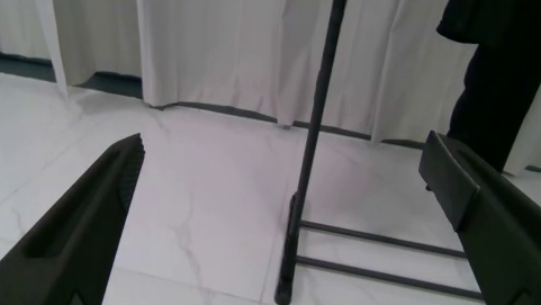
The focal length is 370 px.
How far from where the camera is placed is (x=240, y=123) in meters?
1.605

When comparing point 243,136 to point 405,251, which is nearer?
point 405,251

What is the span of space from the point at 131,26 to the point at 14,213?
2.963 feet

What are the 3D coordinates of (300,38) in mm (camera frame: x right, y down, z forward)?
(122, -452, 1468)

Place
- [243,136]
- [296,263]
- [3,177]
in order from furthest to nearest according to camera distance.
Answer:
[243,136], [3,177], [296,263]

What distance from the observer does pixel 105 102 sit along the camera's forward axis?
1604 mm

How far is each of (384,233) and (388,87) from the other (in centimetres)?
63.6

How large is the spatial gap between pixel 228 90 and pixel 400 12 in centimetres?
75.4

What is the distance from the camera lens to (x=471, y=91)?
2.292 ft

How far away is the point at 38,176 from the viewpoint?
115.2 cm

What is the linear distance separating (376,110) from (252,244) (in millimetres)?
822

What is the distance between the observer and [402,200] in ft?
4.276

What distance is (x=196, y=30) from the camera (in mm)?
1503

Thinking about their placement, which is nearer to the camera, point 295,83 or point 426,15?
point 426,15

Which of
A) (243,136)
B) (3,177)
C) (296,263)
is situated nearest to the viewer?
(296,263)

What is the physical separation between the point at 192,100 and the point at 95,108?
0.423m

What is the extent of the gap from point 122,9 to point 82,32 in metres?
0.203

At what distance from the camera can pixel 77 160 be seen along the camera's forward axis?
124.6 cm

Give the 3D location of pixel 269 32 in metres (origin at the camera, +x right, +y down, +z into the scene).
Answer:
(-0.003, -0.479, 1.464)

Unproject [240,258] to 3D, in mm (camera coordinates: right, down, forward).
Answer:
(-82, 289, 993)

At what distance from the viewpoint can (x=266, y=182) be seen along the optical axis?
1.289 m

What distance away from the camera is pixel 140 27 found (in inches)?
55.15
